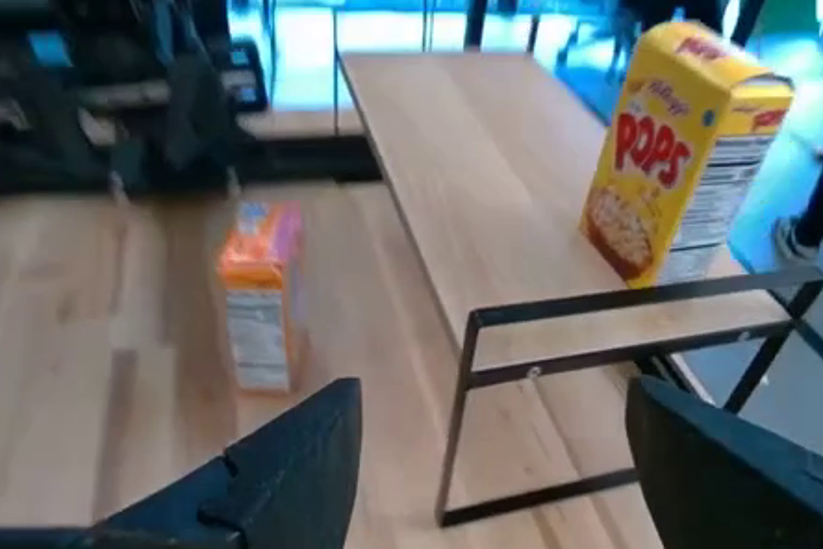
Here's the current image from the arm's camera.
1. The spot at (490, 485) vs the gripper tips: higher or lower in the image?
lower
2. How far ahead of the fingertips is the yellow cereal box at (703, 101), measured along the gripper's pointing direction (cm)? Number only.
19.5
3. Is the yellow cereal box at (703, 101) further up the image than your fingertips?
yes
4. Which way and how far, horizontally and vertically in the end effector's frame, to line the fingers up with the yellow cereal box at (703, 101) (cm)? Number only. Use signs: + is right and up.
(10.7, 4.4)
